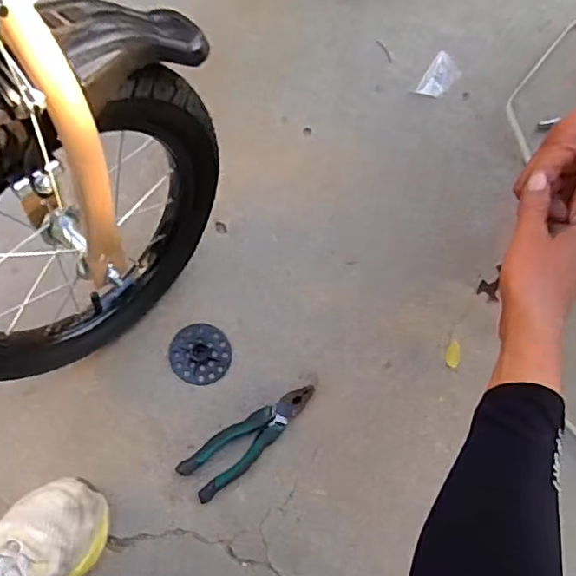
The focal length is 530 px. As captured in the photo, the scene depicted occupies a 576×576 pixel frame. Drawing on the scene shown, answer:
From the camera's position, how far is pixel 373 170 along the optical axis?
749mm

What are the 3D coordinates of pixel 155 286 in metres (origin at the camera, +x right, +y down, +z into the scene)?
(-0.158, 0.006, 0.648)

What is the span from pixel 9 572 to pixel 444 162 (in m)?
0.714

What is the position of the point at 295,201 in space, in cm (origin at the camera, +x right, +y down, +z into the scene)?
(1.0, -10.1, 72.9)

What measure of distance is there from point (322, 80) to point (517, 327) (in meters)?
0.496

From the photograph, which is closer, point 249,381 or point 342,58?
point 249,381

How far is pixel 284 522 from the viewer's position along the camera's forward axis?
0.613 m

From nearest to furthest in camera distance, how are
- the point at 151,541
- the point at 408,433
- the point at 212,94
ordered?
the point at 151,541 → the point at 408,433 → the point at 212,94

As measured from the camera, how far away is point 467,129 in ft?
2.517

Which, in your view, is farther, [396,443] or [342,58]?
[342,58]

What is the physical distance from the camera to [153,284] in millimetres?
645

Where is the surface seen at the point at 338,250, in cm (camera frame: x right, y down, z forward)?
(6.6, -3.9, 71.3)

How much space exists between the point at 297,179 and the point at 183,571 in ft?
1.705

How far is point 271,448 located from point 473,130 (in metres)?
0.498

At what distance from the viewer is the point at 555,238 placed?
1.362 feet

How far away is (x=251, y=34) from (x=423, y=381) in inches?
19.54

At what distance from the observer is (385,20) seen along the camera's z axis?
809 millimetres

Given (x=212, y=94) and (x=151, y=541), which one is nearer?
(x=151, y=541)

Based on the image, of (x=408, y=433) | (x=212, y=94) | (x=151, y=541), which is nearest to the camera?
(x=151, y=541)

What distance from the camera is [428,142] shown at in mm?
761

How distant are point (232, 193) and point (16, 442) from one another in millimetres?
413

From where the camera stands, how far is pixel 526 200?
442mm

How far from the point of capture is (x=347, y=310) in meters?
0.688
